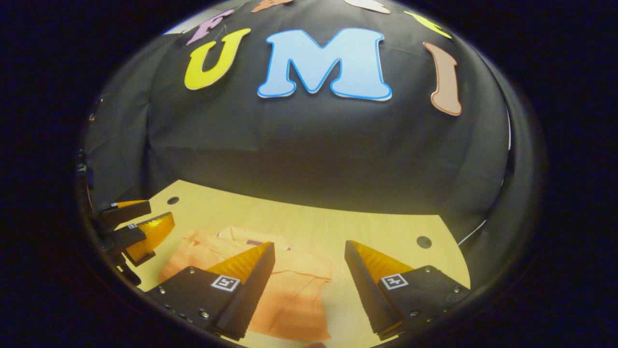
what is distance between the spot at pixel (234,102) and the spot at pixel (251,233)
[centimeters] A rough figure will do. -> 41 cm.
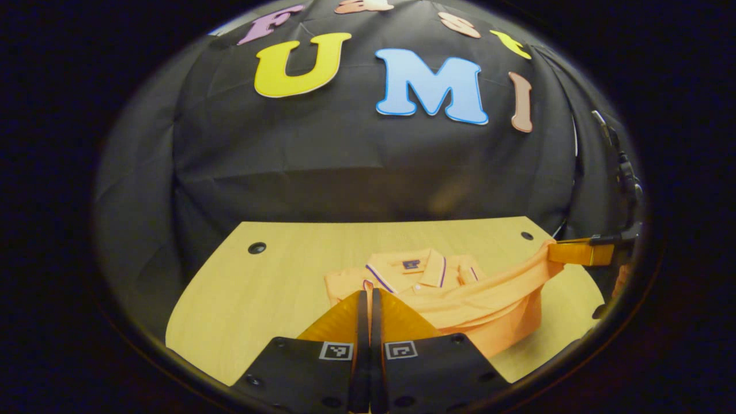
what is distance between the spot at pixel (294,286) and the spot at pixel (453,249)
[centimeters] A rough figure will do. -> 40 cm.
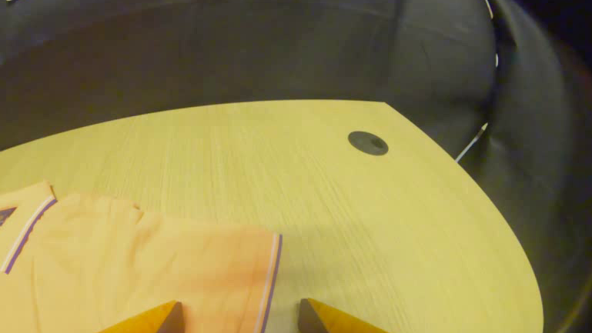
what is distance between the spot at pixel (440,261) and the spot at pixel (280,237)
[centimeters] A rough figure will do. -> 14 cm.
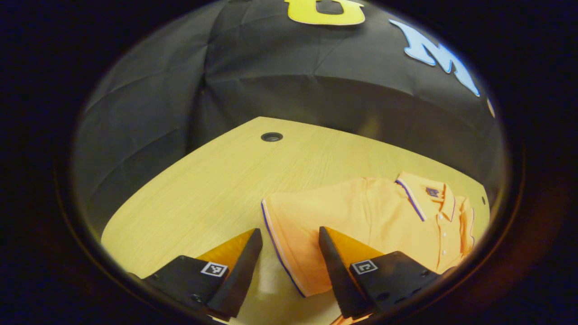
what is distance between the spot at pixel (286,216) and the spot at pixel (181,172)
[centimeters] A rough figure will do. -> 23 cm.
